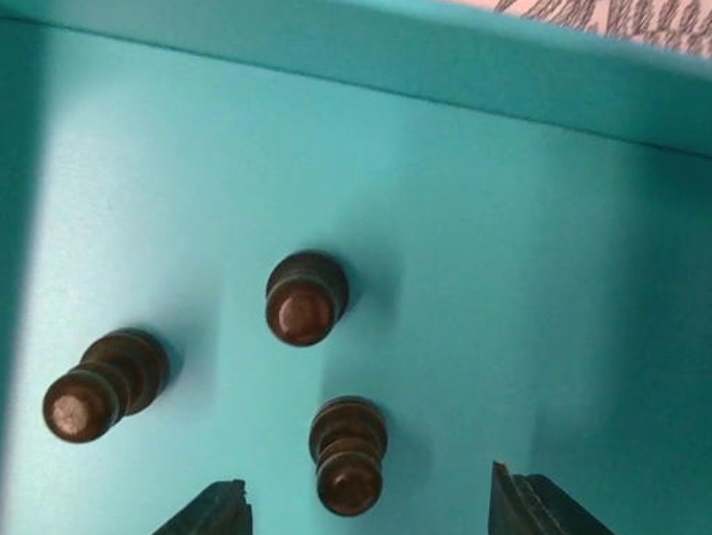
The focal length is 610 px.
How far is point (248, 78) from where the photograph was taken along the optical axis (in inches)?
4.49

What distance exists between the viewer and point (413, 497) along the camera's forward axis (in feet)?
0.406

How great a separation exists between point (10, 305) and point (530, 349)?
10.2cm

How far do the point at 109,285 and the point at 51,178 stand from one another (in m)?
0.022

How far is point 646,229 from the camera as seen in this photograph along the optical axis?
0.390ft

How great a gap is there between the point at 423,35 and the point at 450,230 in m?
0.054

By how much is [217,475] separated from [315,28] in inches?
3.47

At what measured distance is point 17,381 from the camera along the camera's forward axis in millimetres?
119

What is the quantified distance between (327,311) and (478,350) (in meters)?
0.040

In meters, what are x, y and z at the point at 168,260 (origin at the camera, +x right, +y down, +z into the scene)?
(-0.036, -0.001, 0.117)

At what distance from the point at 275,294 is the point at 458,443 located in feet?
0.179

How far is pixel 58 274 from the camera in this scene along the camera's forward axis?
117mm

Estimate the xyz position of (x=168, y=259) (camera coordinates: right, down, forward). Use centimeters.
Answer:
(-3.6, -0.2, 11.7)

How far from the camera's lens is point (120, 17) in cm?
9.3

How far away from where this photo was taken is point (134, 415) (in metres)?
0.120

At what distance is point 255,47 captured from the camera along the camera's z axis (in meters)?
0.095

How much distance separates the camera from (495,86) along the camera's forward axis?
0.091 metres

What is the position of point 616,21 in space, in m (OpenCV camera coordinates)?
(0.050, -0.047, 0.117)
